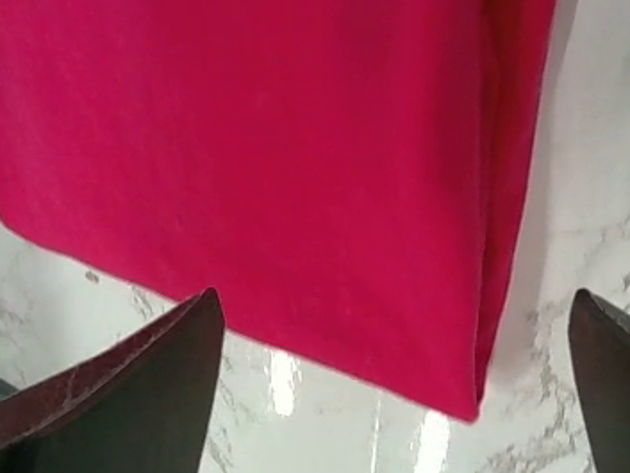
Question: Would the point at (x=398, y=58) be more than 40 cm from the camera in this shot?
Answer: No.

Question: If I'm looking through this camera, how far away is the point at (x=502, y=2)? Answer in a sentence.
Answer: By my estimate, the point at (x=502, y=2) is 17.4 cm from the camera.

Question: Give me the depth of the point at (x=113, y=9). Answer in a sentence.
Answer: The camera sees the point at (x=113, y=9) at a depth of 24.1 cm.

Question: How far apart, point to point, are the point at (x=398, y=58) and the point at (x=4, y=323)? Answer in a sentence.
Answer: The point at (x=398, y=58) and the point at (x=4, y=323) are 36.4 cm apart.

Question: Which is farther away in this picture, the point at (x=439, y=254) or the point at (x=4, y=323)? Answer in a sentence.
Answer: Of the point at (x=439, y=254) and the point at (x=4, y=323), the one with the larger depth is the point at (x=4, y=323).

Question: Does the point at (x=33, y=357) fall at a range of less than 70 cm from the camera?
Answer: Yes.

